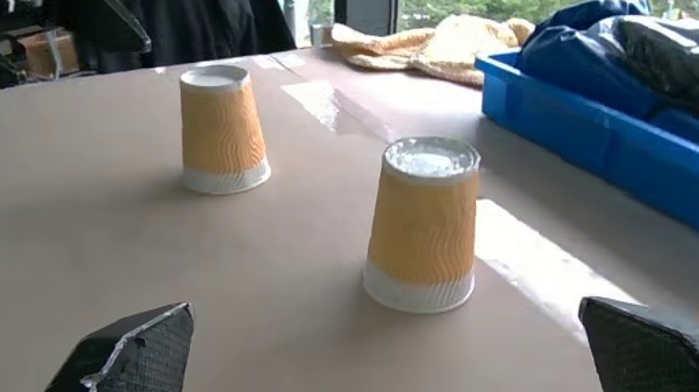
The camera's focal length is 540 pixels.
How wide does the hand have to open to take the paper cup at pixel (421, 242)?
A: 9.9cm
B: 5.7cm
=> B
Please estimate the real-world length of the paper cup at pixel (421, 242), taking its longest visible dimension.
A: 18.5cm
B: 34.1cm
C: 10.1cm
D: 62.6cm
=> C
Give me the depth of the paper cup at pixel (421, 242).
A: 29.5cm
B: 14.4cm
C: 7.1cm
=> A
